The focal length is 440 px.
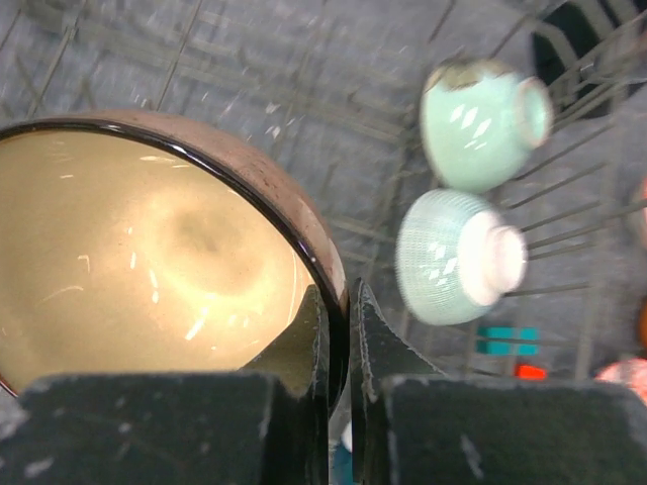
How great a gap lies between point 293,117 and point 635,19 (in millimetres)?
308

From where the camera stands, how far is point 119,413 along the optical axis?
0.109 ft

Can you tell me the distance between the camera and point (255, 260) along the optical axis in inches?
6.89

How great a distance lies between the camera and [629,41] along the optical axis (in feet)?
1.05

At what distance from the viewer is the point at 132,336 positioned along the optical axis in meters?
0.17

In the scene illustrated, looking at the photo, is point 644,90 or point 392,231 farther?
point 644,90

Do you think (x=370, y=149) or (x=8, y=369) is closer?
(x=8, y=369)

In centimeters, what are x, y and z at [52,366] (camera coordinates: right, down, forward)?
(-9.8, 4.5, 16.2)

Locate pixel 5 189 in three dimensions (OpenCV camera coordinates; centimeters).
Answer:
(-9.6, -1.6, 13.6)

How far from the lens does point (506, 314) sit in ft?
1.39

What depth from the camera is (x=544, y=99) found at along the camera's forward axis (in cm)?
33.6

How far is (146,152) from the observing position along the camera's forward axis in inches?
5.89

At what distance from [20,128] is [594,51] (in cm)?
39.1

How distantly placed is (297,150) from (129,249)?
272 millimetres

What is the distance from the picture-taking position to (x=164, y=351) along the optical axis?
17.7 cm

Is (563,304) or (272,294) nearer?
(272,294)

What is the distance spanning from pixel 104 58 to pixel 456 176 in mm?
341

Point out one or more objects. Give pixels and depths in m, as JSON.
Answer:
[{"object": "mint green bowl", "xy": [476, 121], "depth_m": 0.323}, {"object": "ribbed pale bowl", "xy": [446, 258], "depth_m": 0.306}]
